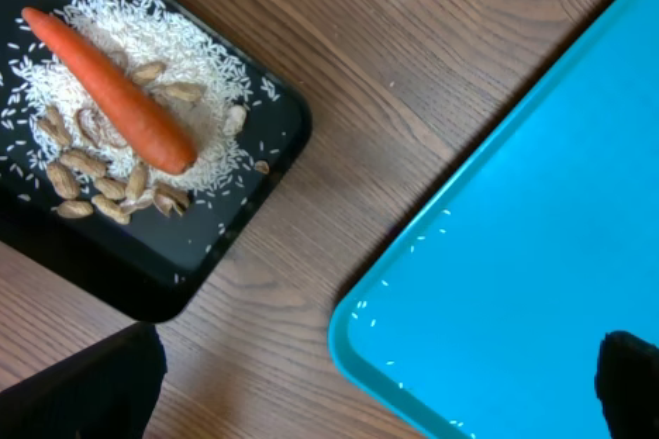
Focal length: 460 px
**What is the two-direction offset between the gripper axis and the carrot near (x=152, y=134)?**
Left 14.0 cm / down 2.1 cm

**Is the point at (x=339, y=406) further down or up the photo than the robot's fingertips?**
Down

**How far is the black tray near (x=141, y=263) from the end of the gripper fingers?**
29.1 cm

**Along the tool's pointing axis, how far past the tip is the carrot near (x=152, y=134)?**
19.2 cm

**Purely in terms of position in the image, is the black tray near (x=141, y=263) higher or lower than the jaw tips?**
Higher

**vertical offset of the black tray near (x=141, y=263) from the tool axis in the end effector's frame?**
Down 12.2 cm

